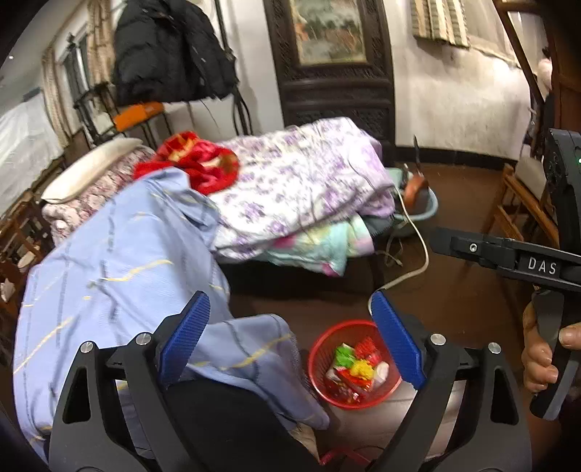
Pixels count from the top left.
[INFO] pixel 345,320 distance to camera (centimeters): 65.6
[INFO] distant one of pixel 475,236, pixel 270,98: pixel 270,98
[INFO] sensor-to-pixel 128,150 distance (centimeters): 104.6
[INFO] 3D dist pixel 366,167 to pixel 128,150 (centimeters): 136.5
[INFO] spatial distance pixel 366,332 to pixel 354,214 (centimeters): 28.5
